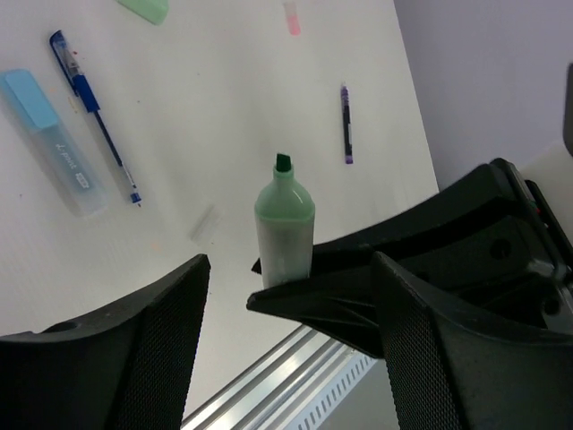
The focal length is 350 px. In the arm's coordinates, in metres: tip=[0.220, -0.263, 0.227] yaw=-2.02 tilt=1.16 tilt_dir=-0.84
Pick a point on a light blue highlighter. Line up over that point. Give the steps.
Light blue highlighter: pixel (22, 93)
Going straight down, the gripper lands at: (287, 260)
Offset right in the image ≈ -0.088 m
Offset up in the image ≈ 0.123 m
Image right, in the arm's axes = (cos(yaw), sin(yaw)) = (cos(-2.02), sin(-2.02)) = (-0.434, -0.901)
Image up, in the arm's axes = (-sin(yaw), cos(yaw)) = (0.901, -0.434)
Move = offset right * image right + offset up * image up = -0.088 * (-0.434, -0.901) + 0.123 * (0.901, -0.434) = (0.149, 0.026) m
Goal = tip + move = (0.220, -0.263) + (0.149, 0.026) = (0.369, -0.237) m
Length of the move = sqrt(0.149^2 + 0.026^2) = 0.151 m
Lined up before moving (within 0.02 m)? 0.151 >= 0.02, so no
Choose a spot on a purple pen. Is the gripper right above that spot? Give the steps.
Purple pen: pixel (343, 90)
Going straight down, the gripper lands at: (287, 260)
Offset right in the image ≈ 0.285 m
Offset up in the image ≈ 0.255 m
Image right, in the arm's axes = (cos(yaw), sin(yaw)) = (cos(-2.02), sin(-2.02)) = (-0.434, -0.901)
Image up, in the arm's axes = (-sin(yaw), cos(yaw)) = (0.901, -0.434)
Move = offset right * image right + offset up * image up = 0.285 * (-0.434, -0.901) + 0.255 * (0.901, -0.434) = (0.106, -0.367) m
Goal = tip + move = (0.220, -0.263) + (0.106, -0.367) = (0.326, -0.630) m
Length of the move = sqrt(0.106^2 + (-0.367)^2) = 0.382 m
Lined up (within 0.02 m)? 0.382 >= 0.02, so no
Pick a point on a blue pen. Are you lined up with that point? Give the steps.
Blue pen: pixel (70, 67)
Going straight down, the gripper lands at: (287, 260)
Offset right in the image ≈ -0.059 m
Offset up in the image ≈ 0.158 m
Image right, in the arm's axes = (cos(yaw), sin(yaw)) = (cos(-2.02), sin(-2.02)) = (-0.434, -0.901)
Image up, in the arm's axes = (-sin(yaw), cos(yaw)) = (0.901, -0.434)
Move = offset right * image right + offset up * image up = -0.059 * (-0.434, -0.901) + 0.158 * (0.901, -0.434) = (0.168, -0.015) m
Goal = tip + move = (0.220, -0.263) + (0.168, -0.015) = (0.388, -0.278) m
Length of the move = sqrt(0.168^2 + (-0.015)^2) = 0.169 m
Lined up (within 0.02 m)? 0.169 >= 0.02, so no
